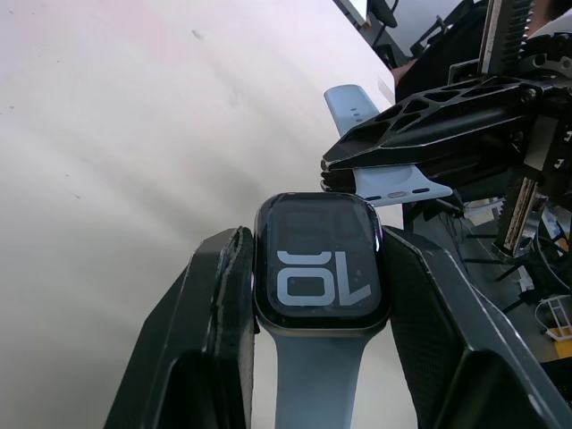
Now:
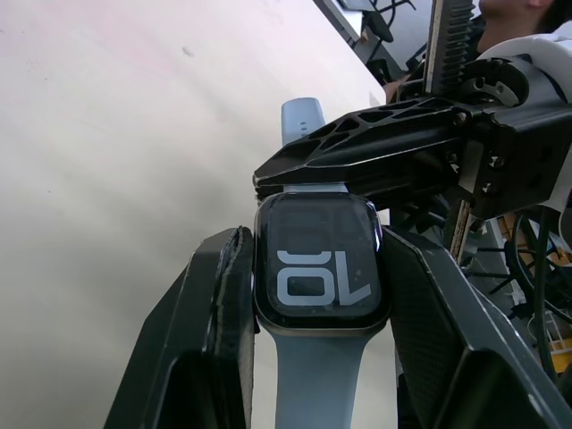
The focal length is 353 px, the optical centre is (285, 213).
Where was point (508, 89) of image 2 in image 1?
out of view
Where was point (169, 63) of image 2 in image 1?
[181, 46]
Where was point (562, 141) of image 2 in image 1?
out of view
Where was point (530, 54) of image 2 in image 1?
out of view
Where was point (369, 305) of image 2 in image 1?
on the gripper
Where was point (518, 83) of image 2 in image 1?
out of view
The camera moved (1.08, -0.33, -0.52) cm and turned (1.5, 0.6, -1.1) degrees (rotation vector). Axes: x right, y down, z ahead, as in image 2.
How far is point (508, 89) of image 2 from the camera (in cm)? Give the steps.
Same point in image 1: out of view, so can't triangulate
Depth by eye: about 12.9 cm
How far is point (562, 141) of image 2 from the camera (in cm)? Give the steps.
Same point in image 1: out of view, so can't triangulate
Depth by eye: about 11.7 cm
